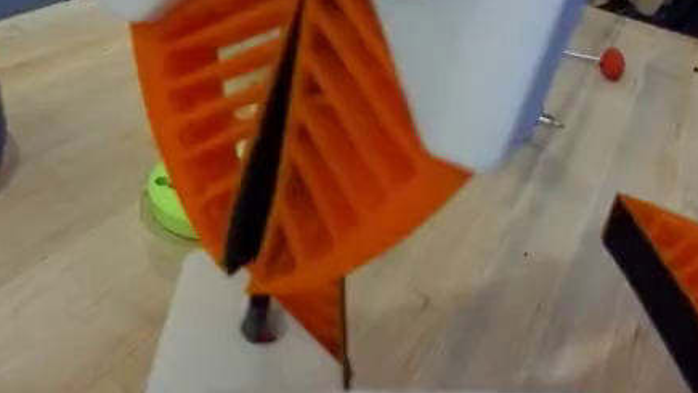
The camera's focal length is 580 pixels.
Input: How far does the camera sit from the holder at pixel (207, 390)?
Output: Approximately 0.115 metres
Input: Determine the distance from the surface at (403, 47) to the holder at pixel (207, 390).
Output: Approximately 0.076 metres
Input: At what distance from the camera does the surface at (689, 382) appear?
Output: Approximately 0.155 metres
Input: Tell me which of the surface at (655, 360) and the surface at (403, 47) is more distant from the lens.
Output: The surface at (655, 360)
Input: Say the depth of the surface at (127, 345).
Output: Approximately 0.323 metres
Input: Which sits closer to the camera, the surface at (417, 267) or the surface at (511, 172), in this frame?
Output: The surface at (417, 267)
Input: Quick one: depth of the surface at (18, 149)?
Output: Approximately 0.442 metres
